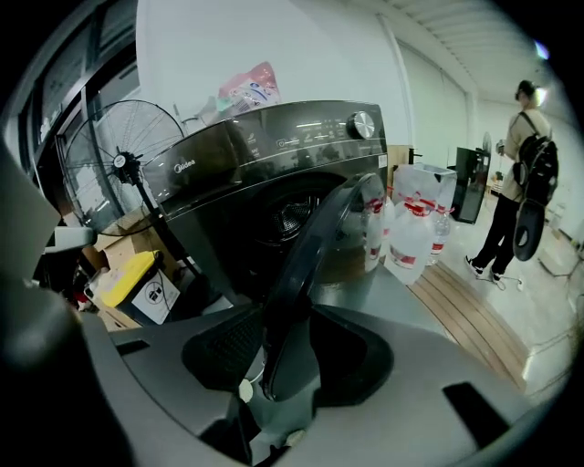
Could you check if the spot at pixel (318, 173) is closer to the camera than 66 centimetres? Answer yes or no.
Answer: yes
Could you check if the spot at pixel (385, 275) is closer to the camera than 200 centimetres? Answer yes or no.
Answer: yes
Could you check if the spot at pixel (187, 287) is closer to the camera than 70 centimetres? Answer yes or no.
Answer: no
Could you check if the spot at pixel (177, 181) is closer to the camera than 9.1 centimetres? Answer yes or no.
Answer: no
